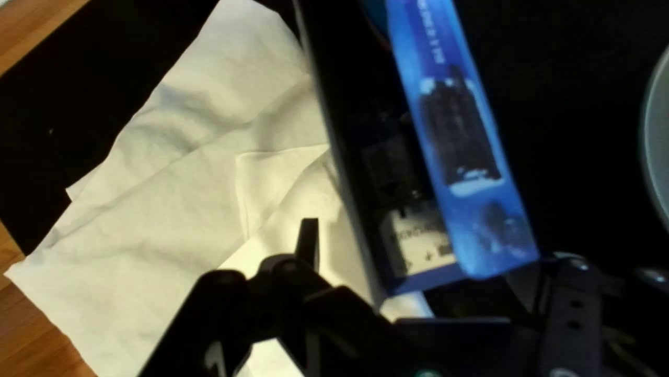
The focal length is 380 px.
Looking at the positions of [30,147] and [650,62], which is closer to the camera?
[650,62]

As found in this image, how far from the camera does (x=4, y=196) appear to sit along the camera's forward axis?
0.911ft

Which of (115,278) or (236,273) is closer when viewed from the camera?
(236,273)

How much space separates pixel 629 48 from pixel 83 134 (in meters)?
0.352

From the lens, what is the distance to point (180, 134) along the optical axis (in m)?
0.247

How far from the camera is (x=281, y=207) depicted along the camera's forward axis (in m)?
0.218

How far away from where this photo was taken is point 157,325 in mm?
231

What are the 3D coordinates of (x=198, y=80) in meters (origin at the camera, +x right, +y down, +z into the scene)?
(-0.093, -0.074, 0.257)

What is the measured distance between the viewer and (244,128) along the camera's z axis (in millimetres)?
238

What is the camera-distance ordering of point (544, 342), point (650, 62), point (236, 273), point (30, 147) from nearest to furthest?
point (544, 342) → point (236, 273) → point (650, 62) → point (30, 147)

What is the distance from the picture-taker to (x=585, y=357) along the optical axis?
0.077 m

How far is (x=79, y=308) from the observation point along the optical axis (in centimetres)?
23.5

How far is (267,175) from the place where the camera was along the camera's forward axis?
22.6 centimetres

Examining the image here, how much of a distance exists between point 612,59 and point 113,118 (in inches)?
12.55

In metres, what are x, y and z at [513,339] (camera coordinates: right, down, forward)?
(0.042, 0.036, 0.092)

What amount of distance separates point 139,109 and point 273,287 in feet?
0.683

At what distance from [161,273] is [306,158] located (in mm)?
113

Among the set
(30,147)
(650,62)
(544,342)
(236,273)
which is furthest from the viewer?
(30,147)

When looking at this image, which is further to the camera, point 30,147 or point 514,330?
point 30,147

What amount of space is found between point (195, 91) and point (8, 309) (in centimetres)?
22.6

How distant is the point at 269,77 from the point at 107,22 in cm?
14.1

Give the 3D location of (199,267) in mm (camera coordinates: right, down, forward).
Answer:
(-83, 47, 231)

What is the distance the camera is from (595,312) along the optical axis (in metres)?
0.093
